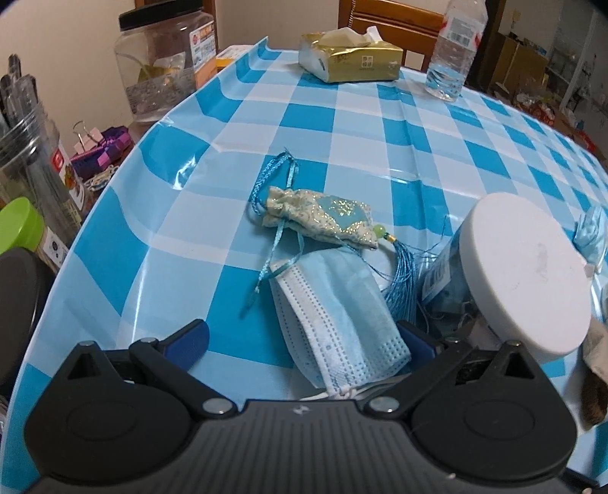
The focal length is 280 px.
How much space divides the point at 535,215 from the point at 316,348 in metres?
0.151

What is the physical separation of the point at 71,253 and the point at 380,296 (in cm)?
15.5

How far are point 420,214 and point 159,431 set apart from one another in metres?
0.222

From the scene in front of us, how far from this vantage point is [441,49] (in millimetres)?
297

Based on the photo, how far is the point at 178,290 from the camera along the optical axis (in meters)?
0.167

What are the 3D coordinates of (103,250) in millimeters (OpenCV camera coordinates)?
(-109, -3, 129)

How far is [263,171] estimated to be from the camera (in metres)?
0.228

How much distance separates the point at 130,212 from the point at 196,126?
12.9 cm

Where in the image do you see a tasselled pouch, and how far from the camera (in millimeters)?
[323, 220], 173 millimeters

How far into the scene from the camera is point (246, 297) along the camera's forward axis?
16.8 cm

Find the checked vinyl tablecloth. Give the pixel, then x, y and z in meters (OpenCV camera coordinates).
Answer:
(342, 133), at (0.043, -0.126, 0.271)

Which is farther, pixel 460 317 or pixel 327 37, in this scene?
pixel 327 37

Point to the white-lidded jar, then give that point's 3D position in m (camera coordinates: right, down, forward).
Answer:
(521,274), at (0.103, 0.009, 0.103)

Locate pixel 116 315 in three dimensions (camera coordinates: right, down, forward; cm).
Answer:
(-10.6, 3.4, 13.6)

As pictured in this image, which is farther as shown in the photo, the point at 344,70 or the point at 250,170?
the point at 344,70

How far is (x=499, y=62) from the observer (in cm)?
221.8

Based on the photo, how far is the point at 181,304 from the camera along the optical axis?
162 mm

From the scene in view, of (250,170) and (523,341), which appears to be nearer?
(523,341)

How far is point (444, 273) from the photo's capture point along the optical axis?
14.3 centimetres

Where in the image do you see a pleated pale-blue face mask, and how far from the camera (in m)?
(334, 319), 0.132 m

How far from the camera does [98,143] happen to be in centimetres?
22.2
